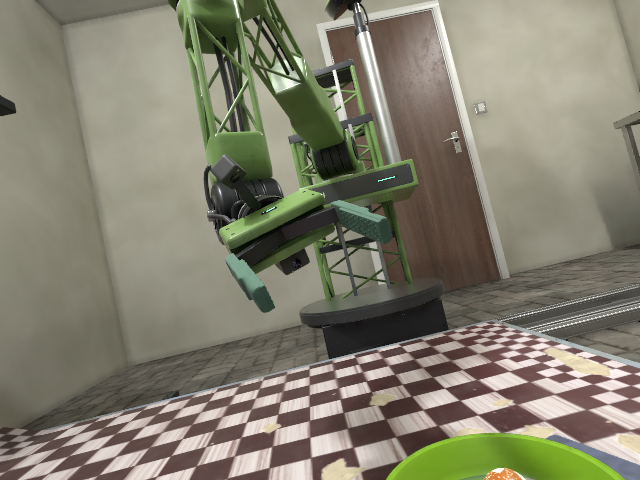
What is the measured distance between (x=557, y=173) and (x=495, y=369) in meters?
2.61

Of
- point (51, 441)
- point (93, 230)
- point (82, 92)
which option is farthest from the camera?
point (82, 92)

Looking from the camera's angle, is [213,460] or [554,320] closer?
[213,460]

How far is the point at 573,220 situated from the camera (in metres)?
2.69

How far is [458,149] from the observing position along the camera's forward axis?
8.456 ft

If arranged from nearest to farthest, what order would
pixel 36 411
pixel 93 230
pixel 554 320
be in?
1. pixel 554 320
2. pixel 36 411
3. pixel 93 230

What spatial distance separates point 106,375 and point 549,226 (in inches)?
124.78

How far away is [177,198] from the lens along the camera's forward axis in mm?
2602

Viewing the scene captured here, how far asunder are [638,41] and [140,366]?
4.22m

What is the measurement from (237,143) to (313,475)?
1.429 ft

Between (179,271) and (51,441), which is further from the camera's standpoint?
(179,271)

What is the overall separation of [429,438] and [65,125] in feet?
9.39

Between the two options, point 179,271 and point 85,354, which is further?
point 179,271

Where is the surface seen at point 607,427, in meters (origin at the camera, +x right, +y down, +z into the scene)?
(0.329, 0.214, 0.417)

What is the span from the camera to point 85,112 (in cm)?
262.0

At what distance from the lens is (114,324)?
8.076ft

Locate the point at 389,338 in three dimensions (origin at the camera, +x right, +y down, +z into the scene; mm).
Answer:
(203, 288, 1067)

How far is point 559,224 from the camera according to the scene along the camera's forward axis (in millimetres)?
2680

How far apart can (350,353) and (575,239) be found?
2.43 m

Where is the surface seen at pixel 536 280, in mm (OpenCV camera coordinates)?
(1307, 244, 2203)

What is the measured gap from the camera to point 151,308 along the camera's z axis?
254.7 cm

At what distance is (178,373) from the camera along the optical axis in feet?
6.32

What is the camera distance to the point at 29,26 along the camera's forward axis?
228.1cm
